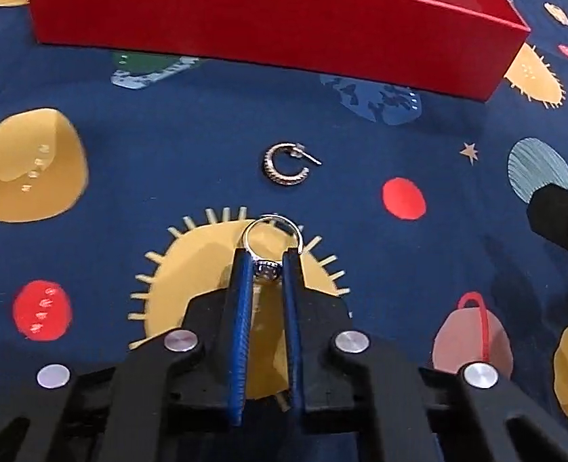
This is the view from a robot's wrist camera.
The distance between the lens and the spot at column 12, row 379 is one hundred two millimetres.
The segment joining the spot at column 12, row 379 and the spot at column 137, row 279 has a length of fifty-four millimetres.
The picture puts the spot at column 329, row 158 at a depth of one hundred sixty-four millimetres.
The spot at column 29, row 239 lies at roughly one hundred twenty-four millimetres from the camera.
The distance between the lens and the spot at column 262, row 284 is one hundred thirty-five millimetres.
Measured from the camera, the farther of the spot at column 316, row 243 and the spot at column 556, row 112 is the spot at column 556, row 112.
